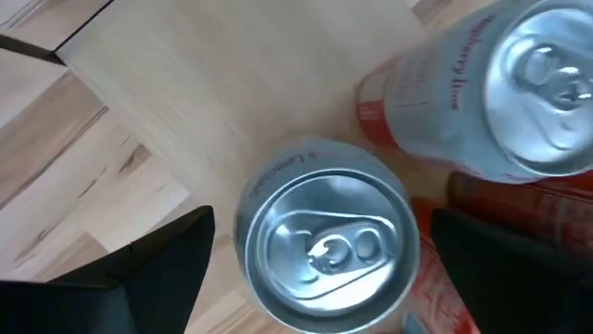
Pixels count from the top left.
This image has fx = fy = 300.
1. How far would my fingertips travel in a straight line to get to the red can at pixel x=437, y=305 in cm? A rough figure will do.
Around 7 cm, I'd say.
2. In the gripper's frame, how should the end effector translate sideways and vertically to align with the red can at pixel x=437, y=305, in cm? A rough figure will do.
Move the gripper 5 cm to the right and 5 cm down.
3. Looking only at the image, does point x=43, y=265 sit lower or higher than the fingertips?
In the image, point x=43, y=265 appears lower than the fingertips.
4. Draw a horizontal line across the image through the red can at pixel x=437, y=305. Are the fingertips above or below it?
In the image, the fingertips are above the red can at pixel x=437, y=305.
